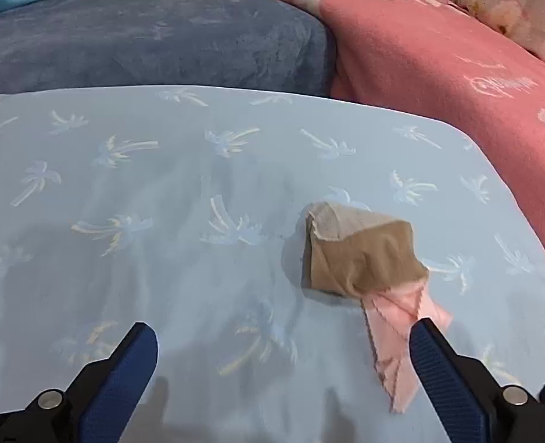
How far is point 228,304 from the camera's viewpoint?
206 mm

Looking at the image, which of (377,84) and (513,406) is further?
(377,84)

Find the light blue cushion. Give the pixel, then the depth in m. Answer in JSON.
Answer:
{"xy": [102, 224], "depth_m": 0.227}

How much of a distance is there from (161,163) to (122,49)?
0.28m

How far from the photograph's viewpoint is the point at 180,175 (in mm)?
267

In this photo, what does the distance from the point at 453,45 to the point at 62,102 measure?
617 millimetres

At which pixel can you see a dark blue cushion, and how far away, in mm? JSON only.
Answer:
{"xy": [131, 32], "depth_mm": 458}

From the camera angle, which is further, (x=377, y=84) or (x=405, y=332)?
(x=377, y=84)

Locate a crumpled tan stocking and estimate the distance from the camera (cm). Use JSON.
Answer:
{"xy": [358, 253], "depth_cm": 19.3}

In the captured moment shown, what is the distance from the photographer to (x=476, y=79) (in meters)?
0.43

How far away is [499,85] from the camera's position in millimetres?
443

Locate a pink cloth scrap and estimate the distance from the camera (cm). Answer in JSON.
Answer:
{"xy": [393, 340], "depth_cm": 20.3}

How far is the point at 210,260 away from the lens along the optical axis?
0.735ft

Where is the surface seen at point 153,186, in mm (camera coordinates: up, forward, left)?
(26, 256, 89)

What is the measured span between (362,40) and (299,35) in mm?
116

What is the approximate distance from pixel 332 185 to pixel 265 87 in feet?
1.27

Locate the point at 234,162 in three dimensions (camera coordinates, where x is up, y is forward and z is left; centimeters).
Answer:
(4.8, 28.5, 3.1)

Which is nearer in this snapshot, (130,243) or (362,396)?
(362,396)

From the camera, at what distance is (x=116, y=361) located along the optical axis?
3.48 inches

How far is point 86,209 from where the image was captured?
0.23 metres

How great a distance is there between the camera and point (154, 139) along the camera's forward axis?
0.29 meters
